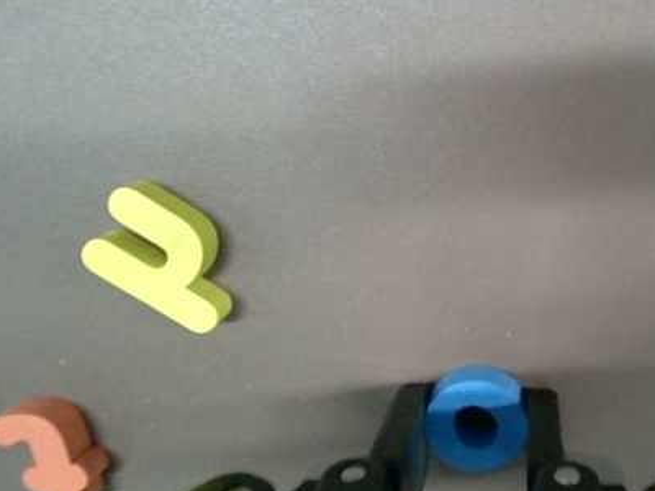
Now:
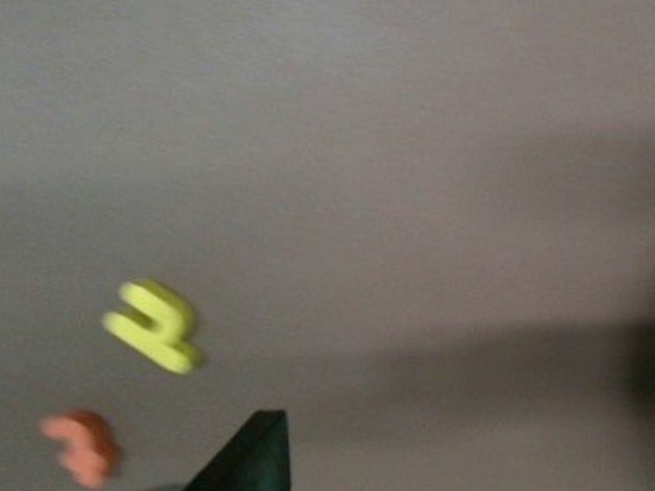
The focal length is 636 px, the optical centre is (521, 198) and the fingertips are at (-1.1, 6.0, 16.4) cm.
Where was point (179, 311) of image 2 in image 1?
[196, 229]
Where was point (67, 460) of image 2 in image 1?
[29, 477]
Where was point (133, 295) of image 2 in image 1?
[128, 207]
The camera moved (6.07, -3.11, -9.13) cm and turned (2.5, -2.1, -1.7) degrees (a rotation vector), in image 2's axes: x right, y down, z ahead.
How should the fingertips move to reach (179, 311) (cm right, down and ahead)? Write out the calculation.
Match in image 1: (196, 229)
Lens distortion: small
Corrected for the turn = (196, 229) rotated by (-2.5, 2.1, 1.7) degrees = (223, 247)
Disparity in y = 247 - 311 = -64 px
Pixels from centre = 247 - 198 = 49 px
Depth = (focal length · move down - pixels from centre · move ahead) / disparity = (636 · (-3.11) - 49 · (-9.13)) / (-64) = (-1977.96 - (-447.37)) / (-64) = -1530.59 / (-64) = 23.9 cm
Right of the camera ≈ -13.0 cm
Down from the camera ≈ 4.3 cm
Offset = (right, down, depth) - fingertips = (-13.0, 4.3, 23.9) - (-1.1, 6.0, 16.4) = (-11.9, -1.7, 7.5) cm
Would closing now pinch that exact spot? no
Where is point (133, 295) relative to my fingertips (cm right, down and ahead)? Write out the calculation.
Match in image 1: (128, 207)
Lens distortion: small
Corrected for the turn = (128, 207) rotated by (-2.5, 2.1, 1.7) degrees = (159, 223)
Disparity in y = 223 - 295 = -72 px
Pixels from centre = 223 - 198 = 25 px
Depth = (focal length · move down - pixels from centre · move ahead) / disparity = (636 · (-3.11) - 25 · (-9.13)) / (-72) = (-1977.96 - (-228.25)) / (-72) = -1749.71 / (-72) = 24.3 cm
Right of the camera ≈ -15.0 cm
Down from the camera ≈ 3.7 cm
Offset = (right, down, depth) - fingertips = (-15.0, 3.7, 24.3) - (-1.1, 6.0, 16.4) = (-13.9, -2.3, 7.9) cm
Would closing now pinch that exact spot? no
